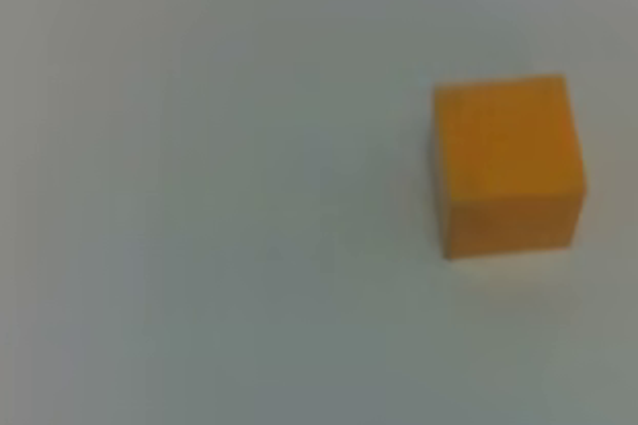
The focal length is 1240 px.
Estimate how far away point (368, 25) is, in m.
0.45
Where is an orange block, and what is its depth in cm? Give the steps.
Location: (511, 177)
Endpoints: (501, 82), (518, 252)
Span in pixels = √((518 − 501)² + (252 − 82)²) = 171 px
Real span ≈ 5.3 cm
Distance = focal length × real span ÷ span in pixels = 1240 × 5.3 ÷ 171 = 38.4 cm
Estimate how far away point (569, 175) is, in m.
0.36
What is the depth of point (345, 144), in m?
0.42
